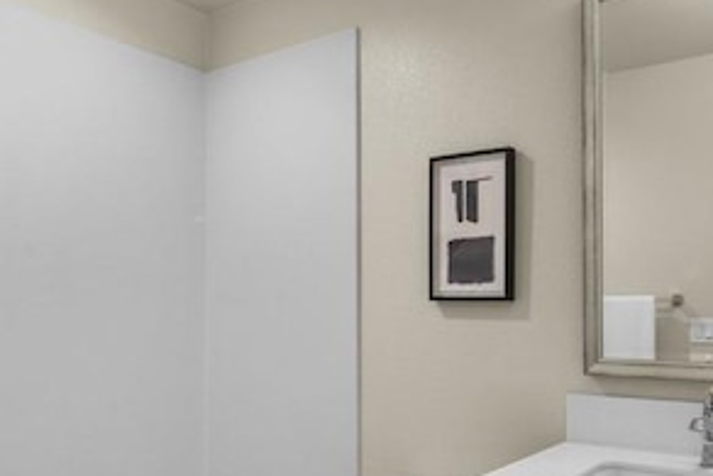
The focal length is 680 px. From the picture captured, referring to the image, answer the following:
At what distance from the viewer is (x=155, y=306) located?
2.63 m

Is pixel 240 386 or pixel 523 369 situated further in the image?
pixel 240 386

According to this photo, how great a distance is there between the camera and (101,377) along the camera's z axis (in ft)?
8.11

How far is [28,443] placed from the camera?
2296 millimetres

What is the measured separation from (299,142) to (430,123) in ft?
1.82

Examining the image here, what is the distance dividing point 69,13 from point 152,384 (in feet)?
4.10

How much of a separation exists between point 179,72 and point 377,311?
1.23 meters

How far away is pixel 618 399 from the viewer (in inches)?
62.9

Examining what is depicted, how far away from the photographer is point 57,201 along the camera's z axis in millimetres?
2428

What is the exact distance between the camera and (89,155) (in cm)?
251

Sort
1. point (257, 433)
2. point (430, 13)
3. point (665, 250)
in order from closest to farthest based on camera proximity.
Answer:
1. point (665, 250)
2. point (430, 13)
3. point (257, 433)

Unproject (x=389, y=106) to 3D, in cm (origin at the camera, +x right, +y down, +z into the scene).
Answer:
(12, -41, 221)

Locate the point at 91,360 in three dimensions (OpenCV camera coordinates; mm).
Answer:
(-831, 412, 2458)

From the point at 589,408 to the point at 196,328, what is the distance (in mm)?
1603

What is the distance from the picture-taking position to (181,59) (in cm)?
279

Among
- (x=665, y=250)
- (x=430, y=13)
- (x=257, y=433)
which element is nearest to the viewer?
(x=665, y=250)

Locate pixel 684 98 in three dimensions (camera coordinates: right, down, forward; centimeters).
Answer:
(80, -34, 156)

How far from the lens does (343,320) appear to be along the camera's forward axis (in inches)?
89.8

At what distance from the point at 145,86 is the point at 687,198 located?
1926 millimetres

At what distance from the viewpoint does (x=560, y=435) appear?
5.61 ft

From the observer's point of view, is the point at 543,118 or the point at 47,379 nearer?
the point at 543,118

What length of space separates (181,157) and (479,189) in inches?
50.4

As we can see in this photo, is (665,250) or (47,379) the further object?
(47,379)
